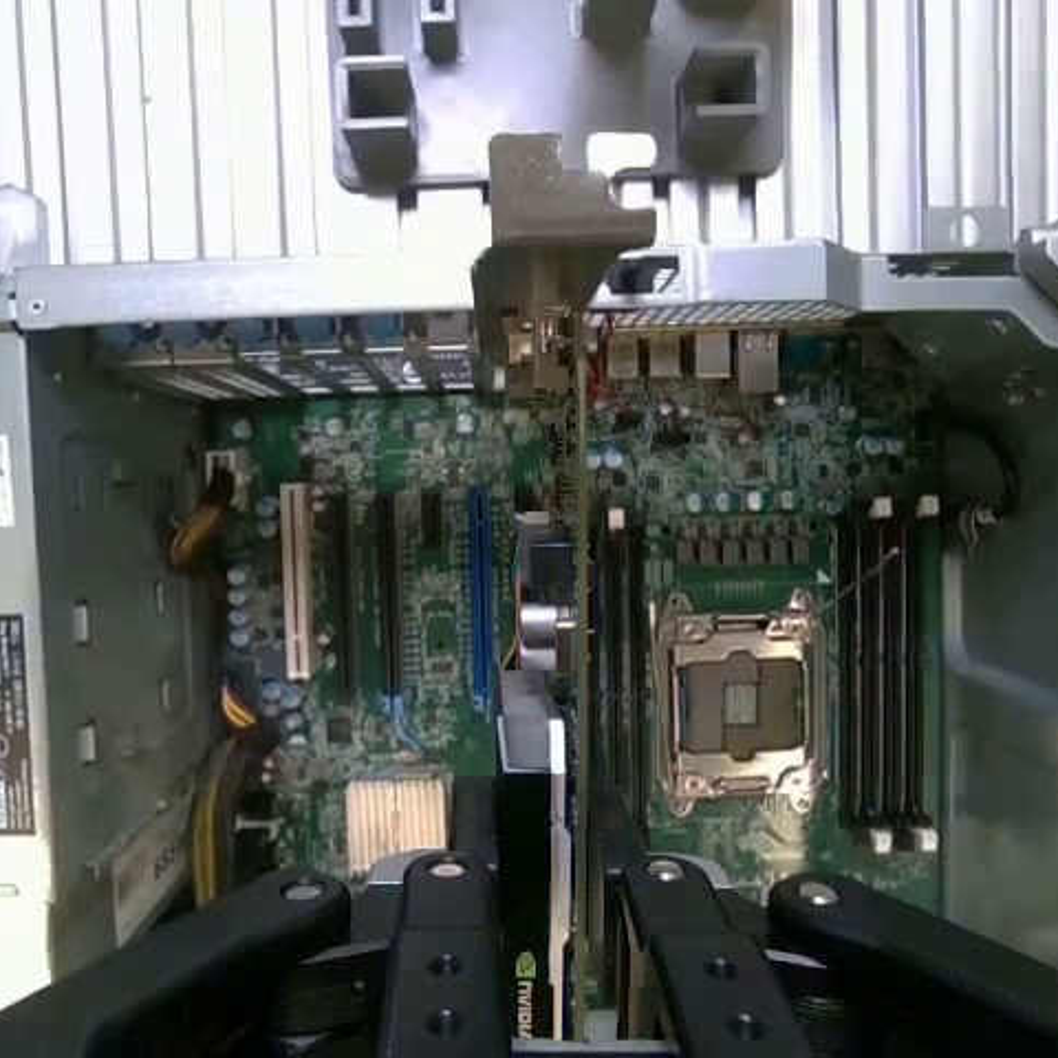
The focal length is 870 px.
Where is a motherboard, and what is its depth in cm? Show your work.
Pixel: (378, 556)
Endpoints: (228, 614), (938, 621)
Apparent span = √((938 - 228)² + (621 - 614)²) = 710 px
Real span ≈ 31.7 cm
Distance = focal length × real span / apparent span = 870 × 31.7 / 710 = 38.8 cm
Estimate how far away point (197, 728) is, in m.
0.37
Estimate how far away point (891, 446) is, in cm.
37.8
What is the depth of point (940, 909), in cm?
39.4
